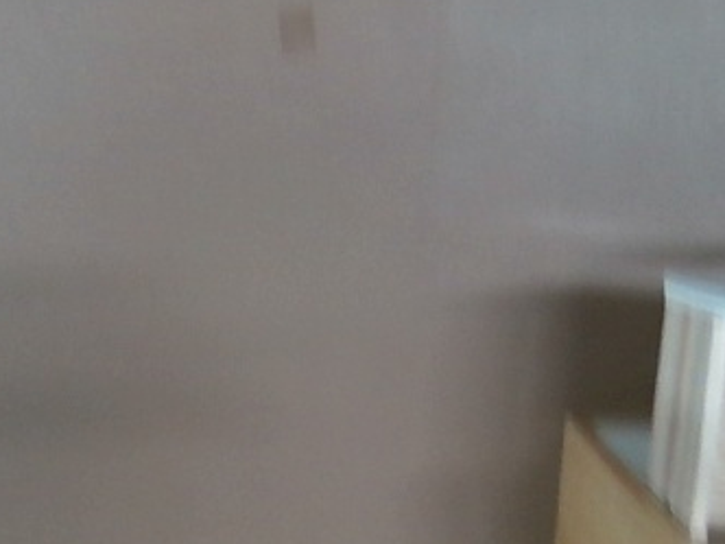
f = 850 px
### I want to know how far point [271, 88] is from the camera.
about 575 mm

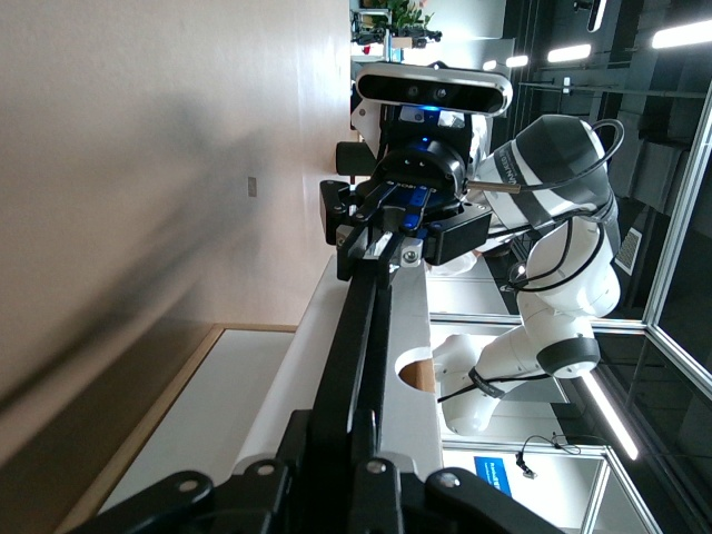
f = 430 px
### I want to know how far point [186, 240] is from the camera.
about 360 mm

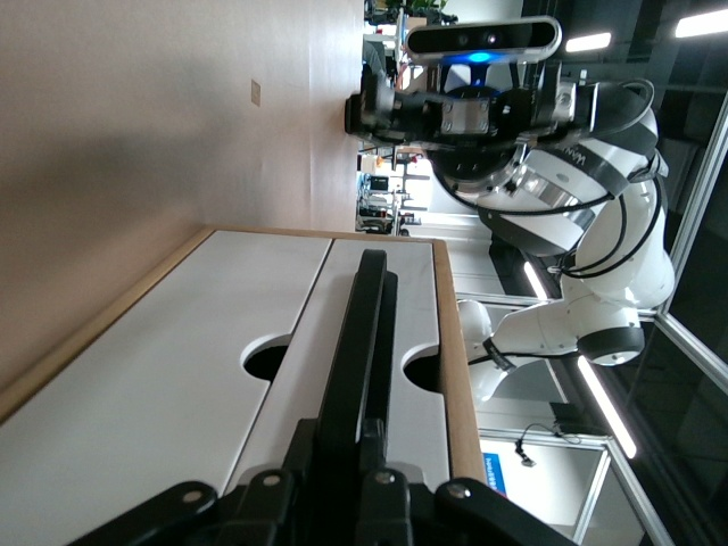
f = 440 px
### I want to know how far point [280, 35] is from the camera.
about 555 mm

